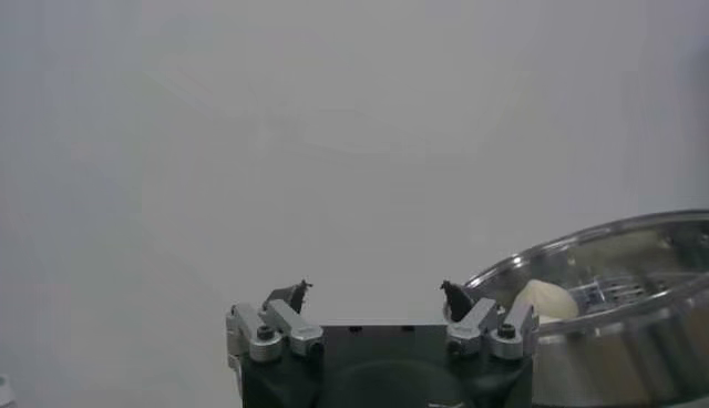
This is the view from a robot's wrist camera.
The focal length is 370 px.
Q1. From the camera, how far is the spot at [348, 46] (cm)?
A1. 69.5 cm.

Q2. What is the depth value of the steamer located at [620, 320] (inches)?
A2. 10.3 in.

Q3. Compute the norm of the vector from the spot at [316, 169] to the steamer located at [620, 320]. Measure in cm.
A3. 52.1 cm.

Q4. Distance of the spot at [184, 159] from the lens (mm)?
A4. 662 mm.

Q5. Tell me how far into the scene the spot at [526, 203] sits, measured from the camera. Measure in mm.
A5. 713 mm.

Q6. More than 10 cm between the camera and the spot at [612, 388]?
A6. Yes.

